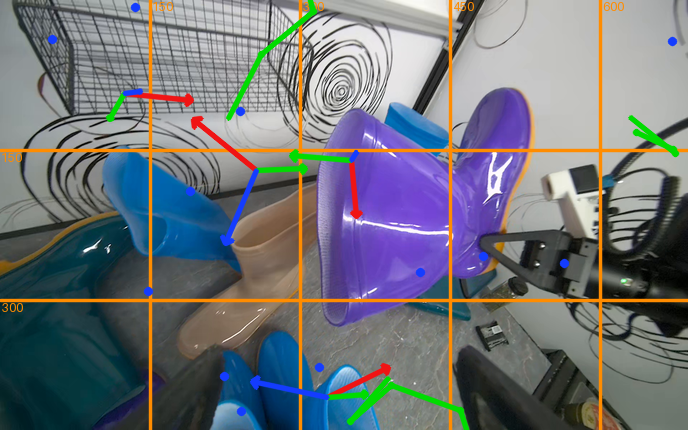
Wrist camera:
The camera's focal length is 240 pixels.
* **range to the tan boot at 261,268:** 12.0 in
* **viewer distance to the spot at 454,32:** 24.9 in
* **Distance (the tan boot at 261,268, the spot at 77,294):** 12.2 in
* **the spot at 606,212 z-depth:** 11.0 in
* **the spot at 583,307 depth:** 22.0 in
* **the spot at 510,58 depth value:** 22.9 in
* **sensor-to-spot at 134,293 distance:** 17.1 in
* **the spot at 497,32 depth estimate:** 23.4 in
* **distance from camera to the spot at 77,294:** 14.4 in
